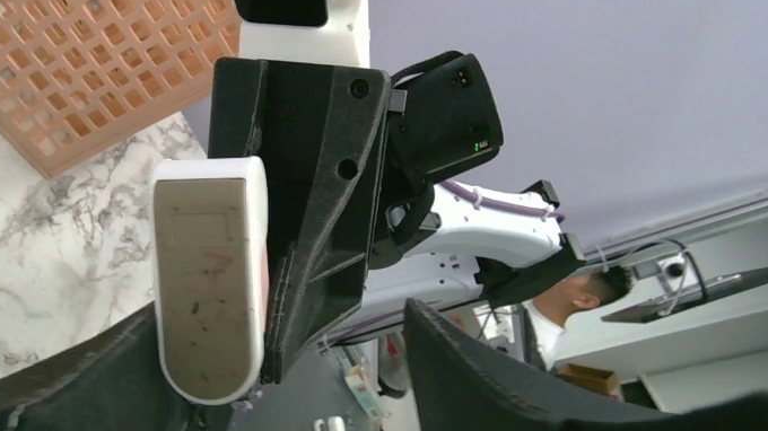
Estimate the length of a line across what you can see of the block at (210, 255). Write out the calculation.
True size ≈ 6.6 cm
Endpoints: (208, 159), (215, 404)
Size in the image = √((215 - 208)² + (404 - 159)²) = 245 px
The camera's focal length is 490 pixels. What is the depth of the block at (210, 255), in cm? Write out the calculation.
Distance from the camera = focal length · true size / size in the image = 490 · 6.6 / 245 = 13.2 cm
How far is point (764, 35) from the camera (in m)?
0.607
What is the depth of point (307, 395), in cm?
82.5
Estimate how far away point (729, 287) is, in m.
0.660
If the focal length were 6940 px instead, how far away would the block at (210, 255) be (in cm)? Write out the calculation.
Distance from the camera = focal length · true size / size in the image = 6940 · 6.6 / 245 = 187.0 cm
